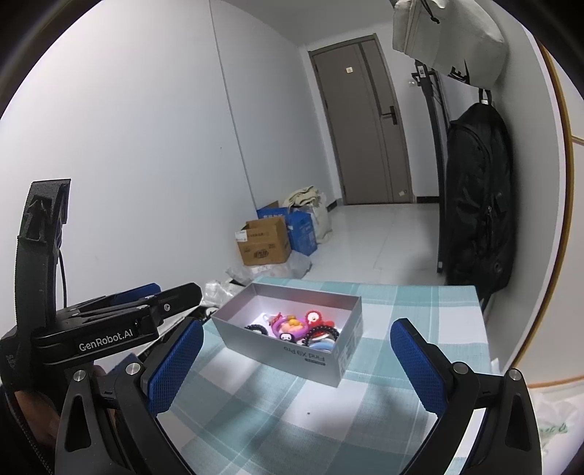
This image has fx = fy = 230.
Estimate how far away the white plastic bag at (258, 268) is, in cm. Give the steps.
Physical size ≈ 50.0 cm
Edges: (227, 273), (311, 262)
Apparent size = sqrt((311 - 227)^2 + (273 - 262)^2) = 85 px
Distance = focal length * physical size / apparent size = 230 * 50.0 / 85 = 135.3 cm
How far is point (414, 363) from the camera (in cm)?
7.6
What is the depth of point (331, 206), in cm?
257.4
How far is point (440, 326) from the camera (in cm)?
24.9
